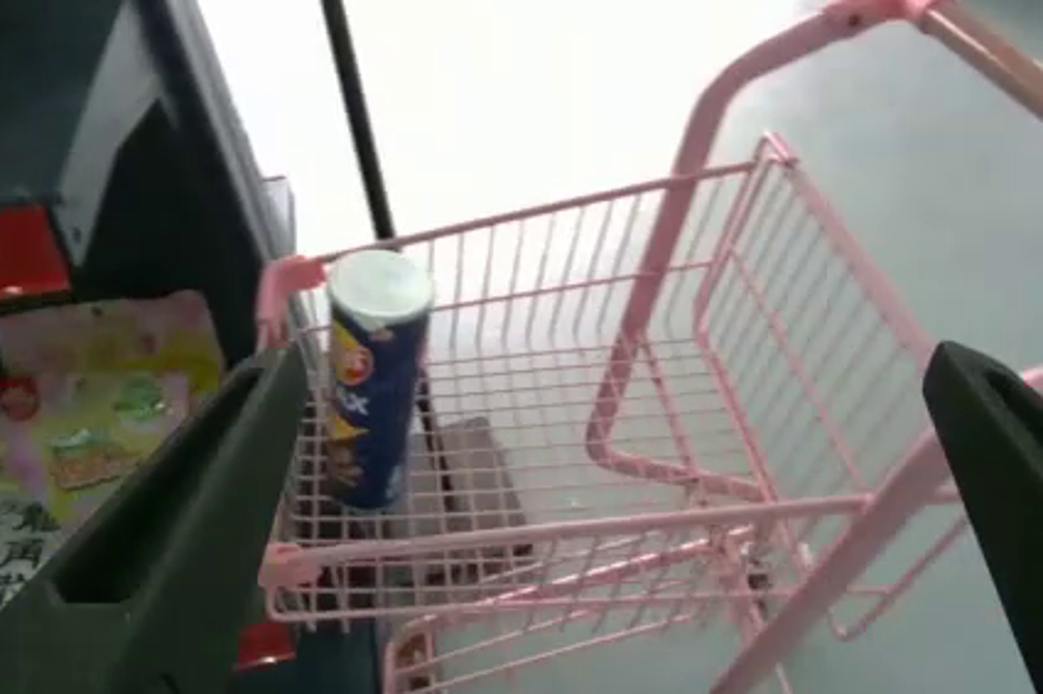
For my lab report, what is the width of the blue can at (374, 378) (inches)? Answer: 2.2 in
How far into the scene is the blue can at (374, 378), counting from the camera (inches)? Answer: 20.9 in
